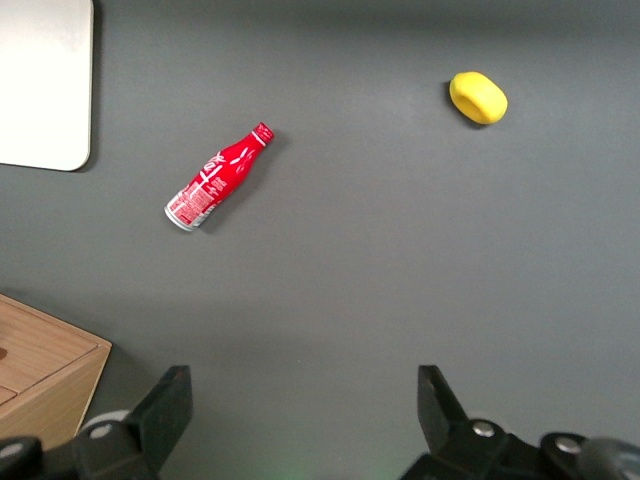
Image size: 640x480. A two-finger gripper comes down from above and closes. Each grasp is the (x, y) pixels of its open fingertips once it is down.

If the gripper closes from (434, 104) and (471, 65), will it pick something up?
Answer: No

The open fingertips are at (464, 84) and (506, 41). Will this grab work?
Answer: No

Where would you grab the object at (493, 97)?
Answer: [[454, 120], [496, 79]]

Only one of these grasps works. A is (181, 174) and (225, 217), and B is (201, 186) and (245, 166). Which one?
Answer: A

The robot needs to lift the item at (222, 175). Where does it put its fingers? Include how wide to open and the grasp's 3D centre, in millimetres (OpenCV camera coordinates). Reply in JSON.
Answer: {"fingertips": [[206, 158], [240, 194]], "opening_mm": 70, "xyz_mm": [-144, -91, 549]}

